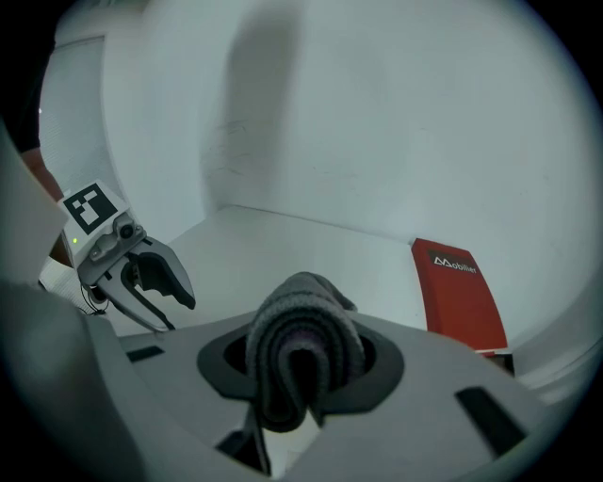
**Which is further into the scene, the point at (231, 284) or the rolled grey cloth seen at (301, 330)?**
point at (231, 284)

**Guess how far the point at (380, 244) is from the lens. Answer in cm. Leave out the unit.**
33.3

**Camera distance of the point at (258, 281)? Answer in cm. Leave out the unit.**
25.5

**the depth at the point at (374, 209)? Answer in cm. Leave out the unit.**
33.2

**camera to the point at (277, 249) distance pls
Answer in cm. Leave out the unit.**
32.7

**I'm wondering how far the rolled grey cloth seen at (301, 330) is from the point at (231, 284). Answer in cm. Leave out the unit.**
24.4

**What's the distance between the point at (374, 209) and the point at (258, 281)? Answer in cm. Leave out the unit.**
31.5

